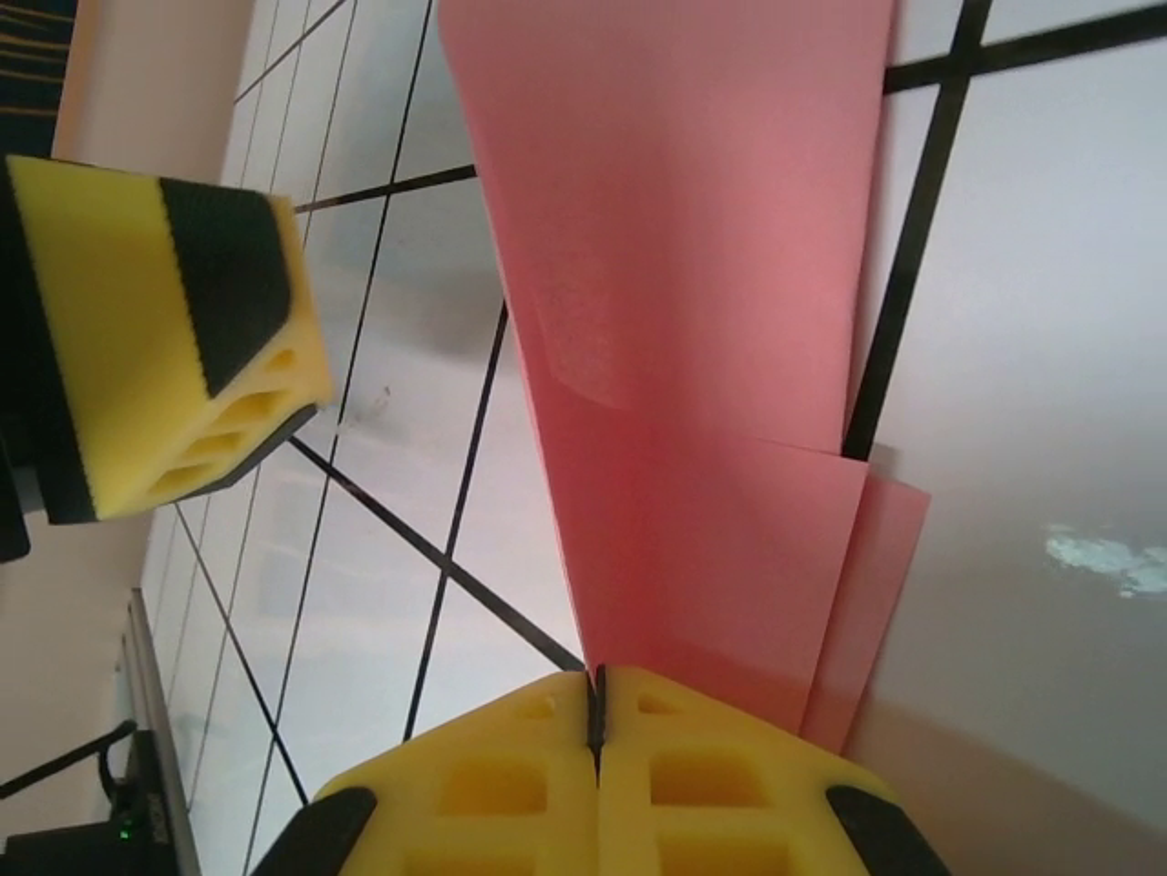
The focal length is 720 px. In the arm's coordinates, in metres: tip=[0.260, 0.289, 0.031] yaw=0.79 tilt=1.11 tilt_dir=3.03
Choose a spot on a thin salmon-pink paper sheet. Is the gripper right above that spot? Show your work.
Thin salmon-pink paper sheet: pixel (693, 274)
Going straight down, the gripper lands at: (713, 706)
Gap right in the image ≈ 0.009 m, after correcting for the viewing angle (in raw pixels, the point is left of the landing spot)
Gap up in the image ≈ 0.065 m
Image right, in the arm's axes = (cos(yaw), sin(yaw)) = (cos(0.79), sin(0.79)) = (0.704, 0.710)
Image up, in the arm's axes = (-sin(yaw), cos(yaw)) = (-0.710, 0.704)
Move = gap right × image right + gap up × image up = 0.009 × (0.704, 0.710) + 0.065 × (-0.710, 0.704) = (-0.040, 0.052) m
Goal = tip + move = (0.260, 0.289) + (-0.040, 0.052) = (0.220, 0.341) m
Distance to move = √((-0.040)² + 0.052²) = 0.066 m
Lined up (within 0.02 m)? 0.066 ≥ 0.02, so no
